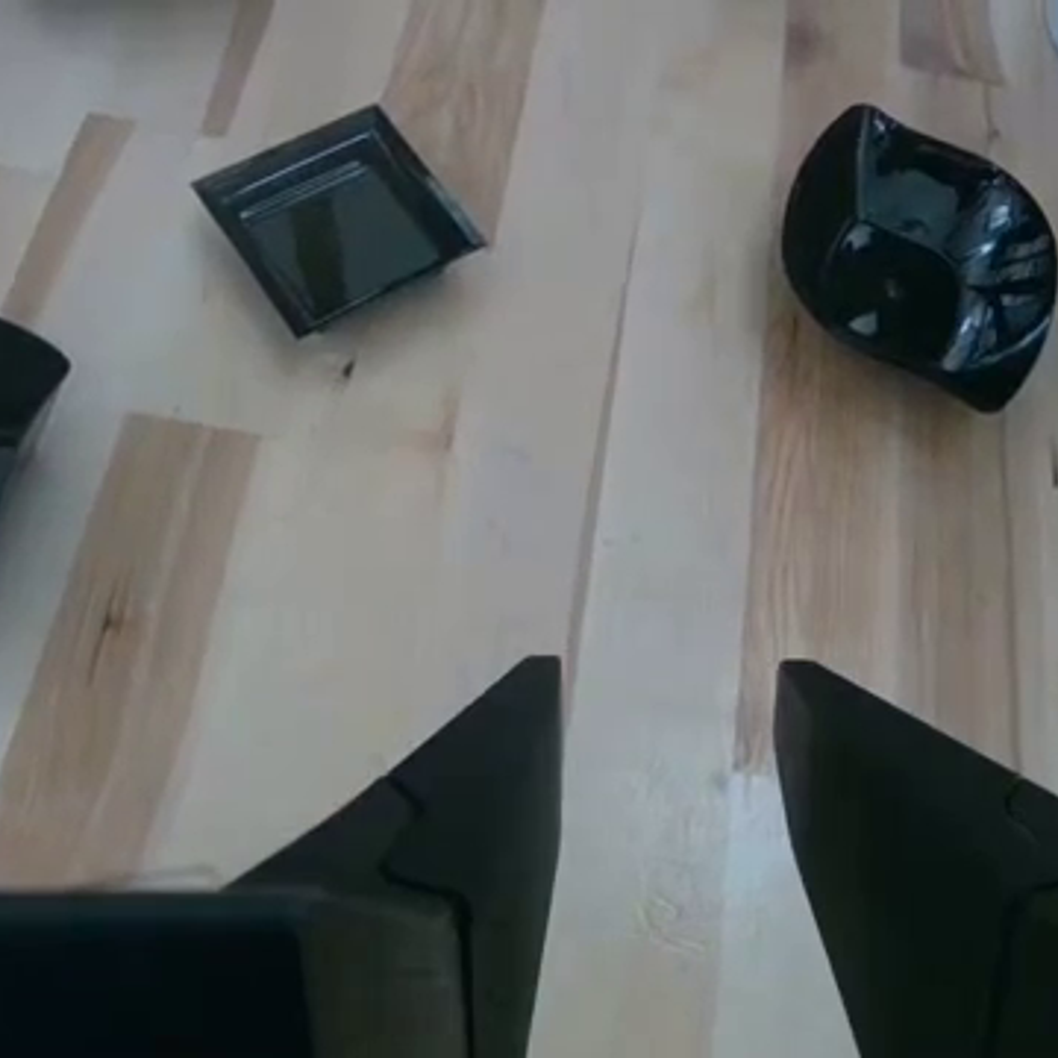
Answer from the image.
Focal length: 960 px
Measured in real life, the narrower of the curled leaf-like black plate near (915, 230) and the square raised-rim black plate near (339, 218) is the square raised-rim black plate.
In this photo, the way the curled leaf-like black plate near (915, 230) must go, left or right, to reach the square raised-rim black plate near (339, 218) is left.
